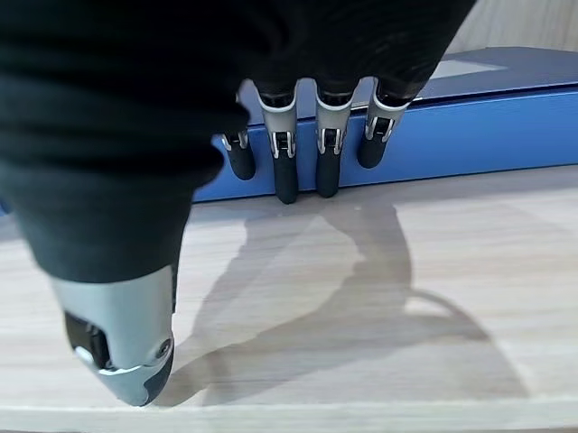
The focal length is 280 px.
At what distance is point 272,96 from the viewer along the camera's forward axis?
0.113 meters

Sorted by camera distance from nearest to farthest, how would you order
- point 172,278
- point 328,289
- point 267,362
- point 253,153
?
point 172,278
point 267,362
point 328,289
point 253,153

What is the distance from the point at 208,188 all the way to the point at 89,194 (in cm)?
14.1

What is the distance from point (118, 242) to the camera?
0.202 ft

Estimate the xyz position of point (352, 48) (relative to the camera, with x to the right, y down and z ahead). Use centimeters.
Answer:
(1.9, -4.4, 6.9)

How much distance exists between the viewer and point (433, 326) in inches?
4.35

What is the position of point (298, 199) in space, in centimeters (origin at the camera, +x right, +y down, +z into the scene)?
(1.5, -2.0, 18.6)

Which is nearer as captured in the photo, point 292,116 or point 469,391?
point 469,391

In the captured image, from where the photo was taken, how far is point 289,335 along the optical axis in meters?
0.115

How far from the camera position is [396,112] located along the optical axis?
0.119 m

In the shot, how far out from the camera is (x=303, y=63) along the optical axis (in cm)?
7.6

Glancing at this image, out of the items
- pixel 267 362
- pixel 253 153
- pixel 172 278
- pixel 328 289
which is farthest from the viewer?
pixel 253 153

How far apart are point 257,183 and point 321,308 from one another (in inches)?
3.79

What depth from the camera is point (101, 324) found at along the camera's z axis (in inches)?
2.86

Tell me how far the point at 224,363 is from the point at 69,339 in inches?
2.11

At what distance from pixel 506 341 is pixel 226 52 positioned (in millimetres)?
127

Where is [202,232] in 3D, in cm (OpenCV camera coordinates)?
(-4.5, 0.1, 17.6)

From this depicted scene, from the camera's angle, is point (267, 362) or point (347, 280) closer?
point (267, 362)

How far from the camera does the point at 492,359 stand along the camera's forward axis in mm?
99

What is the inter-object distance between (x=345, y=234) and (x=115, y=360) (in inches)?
4.61

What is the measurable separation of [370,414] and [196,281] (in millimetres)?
95

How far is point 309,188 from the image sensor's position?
0.616ft

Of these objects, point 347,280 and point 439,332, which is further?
point 347,280
